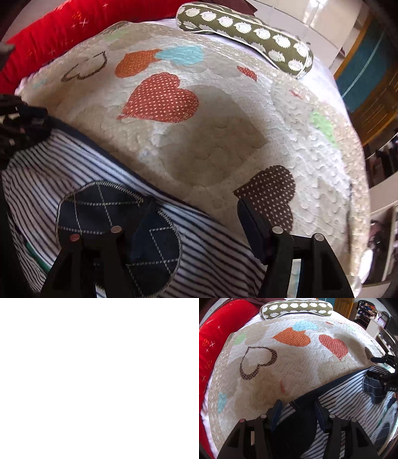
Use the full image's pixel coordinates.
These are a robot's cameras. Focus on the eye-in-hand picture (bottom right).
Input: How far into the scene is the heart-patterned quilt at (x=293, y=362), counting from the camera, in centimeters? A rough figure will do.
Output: 15 centimeters
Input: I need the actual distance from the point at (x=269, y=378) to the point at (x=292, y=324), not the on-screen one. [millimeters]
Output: 220 millimeters
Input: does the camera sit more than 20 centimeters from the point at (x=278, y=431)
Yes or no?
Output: No
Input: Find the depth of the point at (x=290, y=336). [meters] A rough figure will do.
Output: 0.19 meters
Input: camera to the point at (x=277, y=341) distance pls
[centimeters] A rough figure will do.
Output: 18 centimeters
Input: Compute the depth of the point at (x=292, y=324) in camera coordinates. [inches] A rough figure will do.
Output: 9 inches
